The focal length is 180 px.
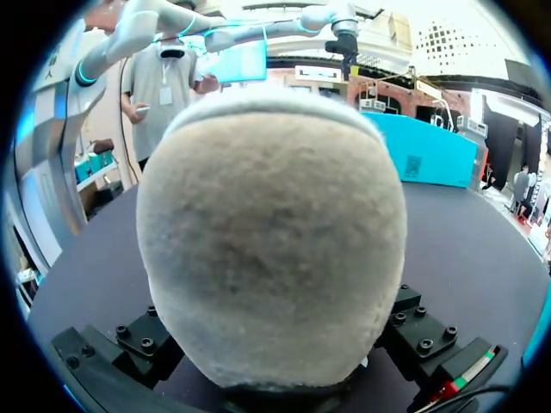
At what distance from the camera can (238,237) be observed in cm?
3.8

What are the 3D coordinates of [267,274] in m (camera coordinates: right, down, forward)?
(-0.005, 0.014, 0.039)

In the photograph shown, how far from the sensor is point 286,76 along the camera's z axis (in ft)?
14.021

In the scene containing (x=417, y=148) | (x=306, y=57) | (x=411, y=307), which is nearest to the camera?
(x=411, y=307)

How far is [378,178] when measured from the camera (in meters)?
0.041

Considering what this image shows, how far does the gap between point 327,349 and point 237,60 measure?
1.621 meters

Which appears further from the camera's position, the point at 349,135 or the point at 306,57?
the point at 306,57

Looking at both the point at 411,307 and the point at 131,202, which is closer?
the point at 411,307

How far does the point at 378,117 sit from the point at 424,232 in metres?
0.326

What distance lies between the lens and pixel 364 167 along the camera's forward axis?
0.132ft

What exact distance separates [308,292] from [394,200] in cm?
3.3

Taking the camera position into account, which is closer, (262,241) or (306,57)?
(262,241)

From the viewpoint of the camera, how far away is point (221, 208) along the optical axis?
3.7 cm

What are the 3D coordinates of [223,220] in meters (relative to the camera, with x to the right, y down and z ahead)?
(-0.014, 0.002, 0.038)

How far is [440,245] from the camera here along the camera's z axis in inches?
6.30

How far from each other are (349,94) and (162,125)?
18.760 ft

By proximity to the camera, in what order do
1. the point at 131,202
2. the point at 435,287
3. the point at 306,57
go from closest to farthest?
the point at 435,287
the point at 131,202
the point at 306,57

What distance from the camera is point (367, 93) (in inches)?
173.36

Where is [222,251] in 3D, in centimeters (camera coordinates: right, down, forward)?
(-1.5, 0.9, 3.8)

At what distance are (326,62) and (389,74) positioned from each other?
6.735ft

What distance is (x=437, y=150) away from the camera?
0.286 meters

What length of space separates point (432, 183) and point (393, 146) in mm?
139

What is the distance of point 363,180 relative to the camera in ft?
0.131
